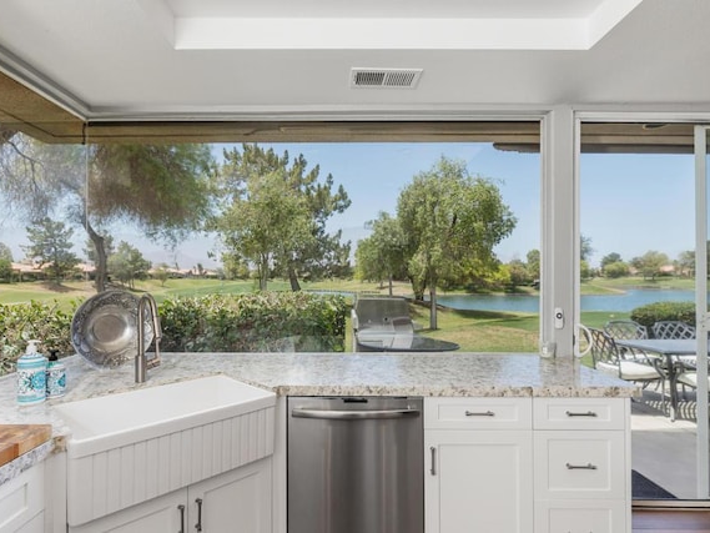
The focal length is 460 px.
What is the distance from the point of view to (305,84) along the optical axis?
224cm

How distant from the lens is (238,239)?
264 centimetres

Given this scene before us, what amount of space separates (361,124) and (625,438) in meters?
2.01

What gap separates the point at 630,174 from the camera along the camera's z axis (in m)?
2.64

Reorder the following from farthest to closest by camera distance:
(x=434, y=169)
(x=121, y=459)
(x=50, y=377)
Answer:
1. (x=434, y=169)
2. (x=50, y=377)
3. (x=121, y=459)

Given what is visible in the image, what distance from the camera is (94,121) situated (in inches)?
100.0

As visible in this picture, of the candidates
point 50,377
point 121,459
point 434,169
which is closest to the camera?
point 121,459

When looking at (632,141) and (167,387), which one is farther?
(632,141)

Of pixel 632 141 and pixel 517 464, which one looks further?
pixel 632 141

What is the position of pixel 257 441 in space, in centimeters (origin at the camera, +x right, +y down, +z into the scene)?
(-39, 70, 182)

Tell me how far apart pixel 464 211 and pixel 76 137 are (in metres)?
2.20

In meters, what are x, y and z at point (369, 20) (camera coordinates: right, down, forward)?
(0.06, -1.03, 1.90)

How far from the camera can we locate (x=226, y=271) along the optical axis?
2628mm

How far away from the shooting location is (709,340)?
8.60ft

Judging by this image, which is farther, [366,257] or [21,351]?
[366,257]

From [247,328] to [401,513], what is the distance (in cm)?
130

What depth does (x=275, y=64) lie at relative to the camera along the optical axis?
2.02 metres

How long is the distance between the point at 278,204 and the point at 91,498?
5.61ft

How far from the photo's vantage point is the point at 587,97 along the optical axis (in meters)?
2.46

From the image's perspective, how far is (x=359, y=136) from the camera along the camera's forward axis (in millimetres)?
2625

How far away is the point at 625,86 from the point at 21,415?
298 centimetres

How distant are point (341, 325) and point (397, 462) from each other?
0.94 meters

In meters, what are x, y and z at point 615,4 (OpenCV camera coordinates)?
(0.98, -0.98, 1.73)
